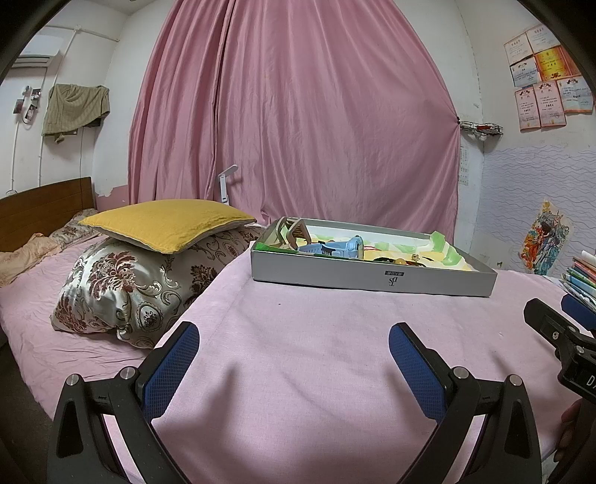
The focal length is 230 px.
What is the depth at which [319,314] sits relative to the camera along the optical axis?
209mm

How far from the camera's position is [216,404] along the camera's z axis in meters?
0.107

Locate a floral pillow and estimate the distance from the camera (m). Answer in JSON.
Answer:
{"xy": [123, 294], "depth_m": 0.374}

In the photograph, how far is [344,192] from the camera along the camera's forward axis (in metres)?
1.322

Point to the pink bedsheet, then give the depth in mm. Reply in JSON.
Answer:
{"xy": [298, 335], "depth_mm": 178}

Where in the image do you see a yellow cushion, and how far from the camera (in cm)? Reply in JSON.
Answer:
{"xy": [164, 223], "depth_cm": 48.7}

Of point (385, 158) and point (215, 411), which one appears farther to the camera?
point (385, 158)

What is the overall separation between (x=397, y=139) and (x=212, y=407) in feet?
4.797

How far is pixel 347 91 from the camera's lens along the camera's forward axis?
3.532ft

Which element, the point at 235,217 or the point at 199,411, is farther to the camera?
the point at 235,217

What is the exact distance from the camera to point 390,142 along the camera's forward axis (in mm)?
1151

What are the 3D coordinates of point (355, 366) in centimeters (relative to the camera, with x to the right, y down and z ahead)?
(4.3, 7.5, 14.6)

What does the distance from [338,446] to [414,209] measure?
1.461m

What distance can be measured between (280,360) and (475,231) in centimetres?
171.9

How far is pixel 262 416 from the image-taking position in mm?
104

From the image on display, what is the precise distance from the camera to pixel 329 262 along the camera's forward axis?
24.4 centimetres

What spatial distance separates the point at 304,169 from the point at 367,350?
1316 millimetres

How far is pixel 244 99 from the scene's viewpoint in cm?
121.7

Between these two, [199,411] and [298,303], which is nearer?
[199,411]

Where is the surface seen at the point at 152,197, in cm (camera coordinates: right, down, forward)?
(-114.1, -49.5, 153.7)
